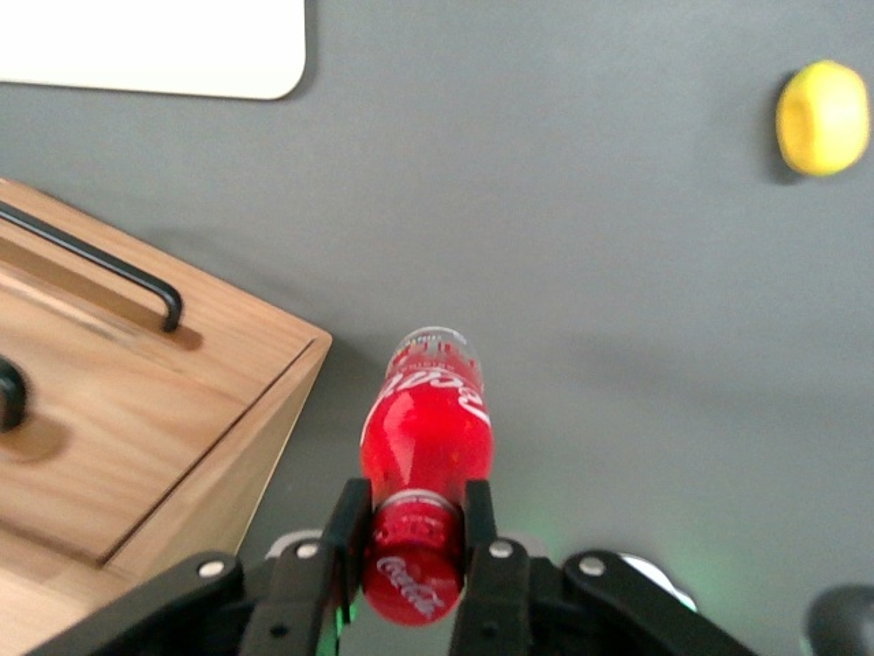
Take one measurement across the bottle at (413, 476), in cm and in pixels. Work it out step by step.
True span ≈ 4.4 cm
Endpoints: (363, 476), (488, 476)
Span in the image = 488 − 363 = 125 px
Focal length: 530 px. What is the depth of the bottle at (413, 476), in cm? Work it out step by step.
Depth = focal length × true span ÷ span in the image = 530 × 4.4 ÷ 125 = 18.7 cm
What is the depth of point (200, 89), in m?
0.445
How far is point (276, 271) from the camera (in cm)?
50.2
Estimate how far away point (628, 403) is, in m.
0.532
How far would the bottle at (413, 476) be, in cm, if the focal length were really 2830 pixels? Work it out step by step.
Depth = focal length × true span ÷ span in the image = 2830 × 4.4 ÷ 125 = 99.6 cm
